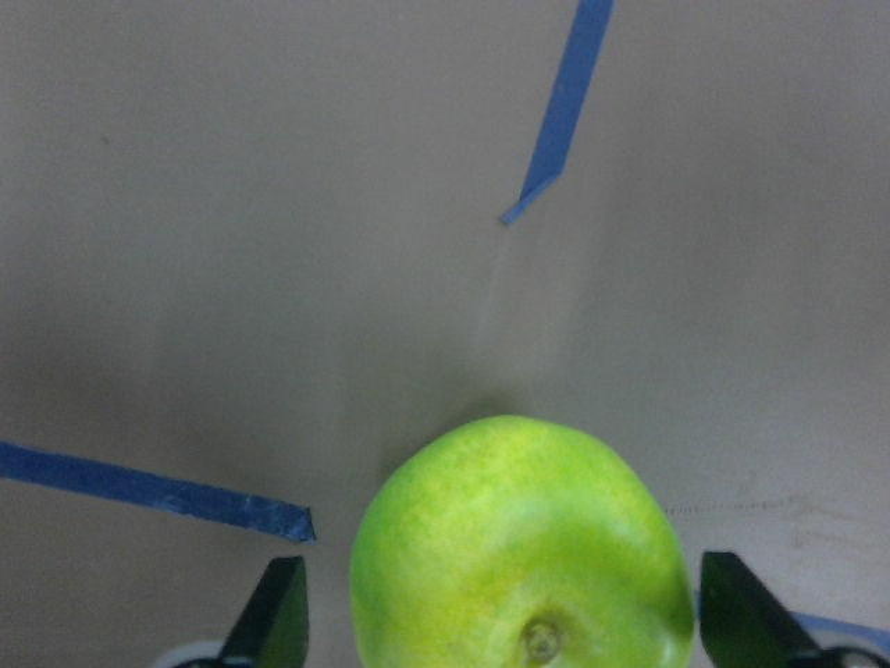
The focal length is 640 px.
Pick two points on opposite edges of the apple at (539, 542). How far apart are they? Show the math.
Actual span ≈ 7.6 cm
Opposite edges: (355, 542), (677, 542)
Apparent span = 677 - 355 = 322 px
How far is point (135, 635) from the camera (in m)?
0.186
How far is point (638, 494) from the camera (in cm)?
15.4
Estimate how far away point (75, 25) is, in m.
0.163
